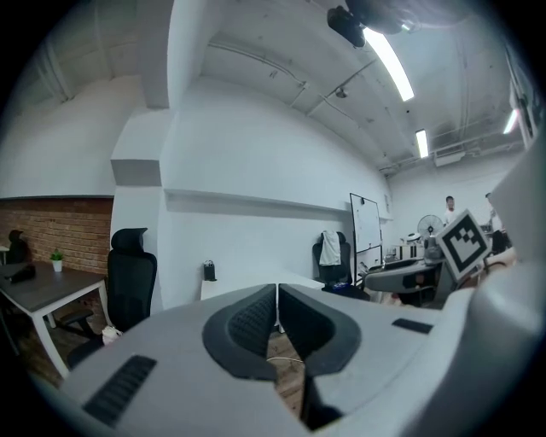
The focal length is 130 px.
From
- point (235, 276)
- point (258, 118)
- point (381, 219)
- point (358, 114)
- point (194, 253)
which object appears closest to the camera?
point (194, 253)

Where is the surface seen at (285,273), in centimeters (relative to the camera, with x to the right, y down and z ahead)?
(12.2, 59.7, 131.9)

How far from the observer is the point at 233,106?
1168 millimetres

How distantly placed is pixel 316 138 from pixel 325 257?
5.835 feet

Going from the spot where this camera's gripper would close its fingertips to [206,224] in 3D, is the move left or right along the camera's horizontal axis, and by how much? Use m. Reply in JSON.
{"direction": "left", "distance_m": 0.616}

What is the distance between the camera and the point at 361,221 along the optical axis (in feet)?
6.076

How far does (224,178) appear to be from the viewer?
1049mm

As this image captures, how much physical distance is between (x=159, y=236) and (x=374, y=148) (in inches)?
163.09

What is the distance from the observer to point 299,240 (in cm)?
155.8

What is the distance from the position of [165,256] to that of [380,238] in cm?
341.9

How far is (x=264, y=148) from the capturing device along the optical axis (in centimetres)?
129.1

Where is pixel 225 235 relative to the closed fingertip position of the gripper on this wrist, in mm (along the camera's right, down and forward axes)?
(-456, 111, 1034)

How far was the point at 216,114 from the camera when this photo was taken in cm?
106.2

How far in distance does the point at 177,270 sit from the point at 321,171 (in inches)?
78.76

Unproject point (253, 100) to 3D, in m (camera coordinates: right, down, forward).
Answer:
(-0.264, -1.543, 1.321)

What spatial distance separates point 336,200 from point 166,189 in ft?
6.559

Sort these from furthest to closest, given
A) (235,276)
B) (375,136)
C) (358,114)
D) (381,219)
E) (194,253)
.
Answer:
(381,219), (375,136), (358,114), (235,276), (194,253)

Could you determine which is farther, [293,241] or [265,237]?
[293,241]

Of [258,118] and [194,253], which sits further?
[258,118]

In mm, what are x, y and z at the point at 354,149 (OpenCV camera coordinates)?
(1870, -1596, 2504)

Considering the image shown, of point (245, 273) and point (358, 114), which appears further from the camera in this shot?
point (358, 114)

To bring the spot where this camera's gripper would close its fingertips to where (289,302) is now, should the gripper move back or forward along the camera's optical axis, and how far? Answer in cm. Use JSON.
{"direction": "back", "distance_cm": 2.3}

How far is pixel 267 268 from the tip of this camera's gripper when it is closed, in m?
1.283

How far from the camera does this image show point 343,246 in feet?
5.102

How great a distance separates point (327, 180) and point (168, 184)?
1850 millimetres

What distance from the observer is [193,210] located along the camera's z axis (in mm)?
1032

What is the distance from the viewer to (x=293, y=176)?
1423 millimetres
